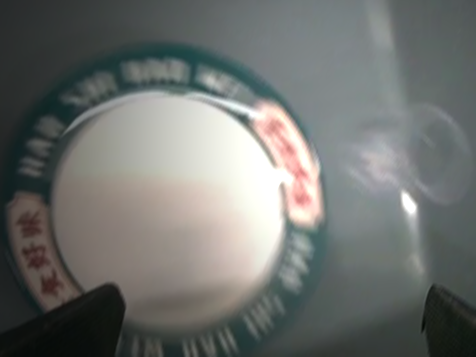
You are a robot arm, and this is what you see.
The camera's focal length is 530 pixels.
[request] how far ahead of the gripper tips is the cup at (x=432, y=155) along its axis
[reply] approx. 24.9 centimetres
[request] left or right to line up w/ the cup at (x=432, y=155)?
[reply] right
